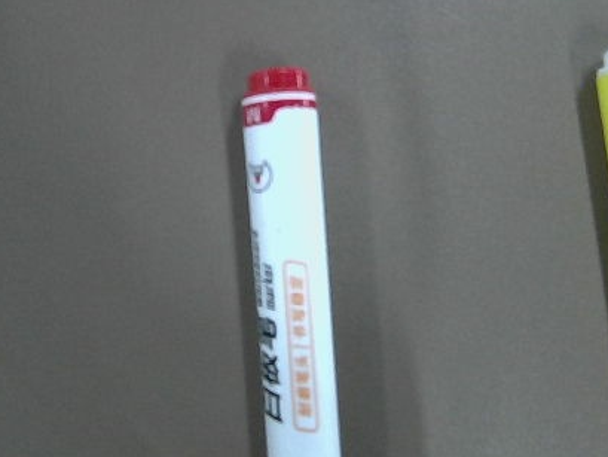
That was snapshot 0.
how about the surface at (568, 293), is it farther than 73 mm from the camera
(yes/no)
Yes.
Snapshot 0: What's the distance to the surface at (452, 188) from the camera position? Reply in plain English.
Relative to the camera, the surface at (452, 188) sits at a depth of 155 mm.
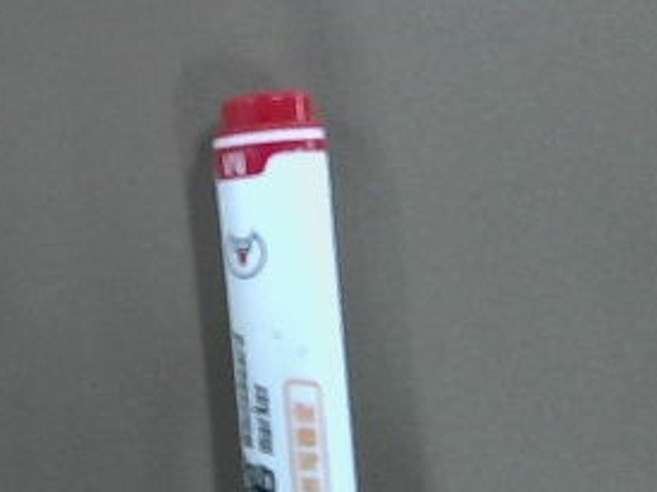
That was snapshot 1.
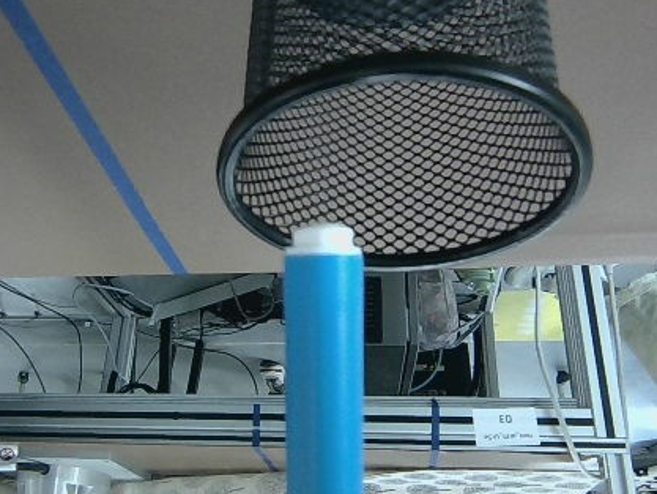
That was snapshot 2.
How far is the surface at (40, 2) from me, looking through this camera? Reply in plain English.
From the viewpoint of this photo, the surface at (40, 2) is 254 mm away.
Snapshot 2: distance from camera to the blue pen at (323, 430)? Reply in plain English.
The range from the camera to the blue pen at (323, 430) is 119 mm.
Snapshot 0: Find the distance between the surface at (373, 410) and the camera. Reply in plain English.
The surface at (373, 410) is at a depth of 155 mm.
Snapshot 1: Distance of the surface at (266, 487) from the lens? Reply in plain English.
The distance between the lens and the surface at (266, 487) is 155 mm.
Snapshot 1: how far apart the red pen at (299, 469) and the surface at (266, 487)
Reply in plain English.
Straight-line distance, the red pen at (299, 469) to the surface at (266, 487): 6 mm.
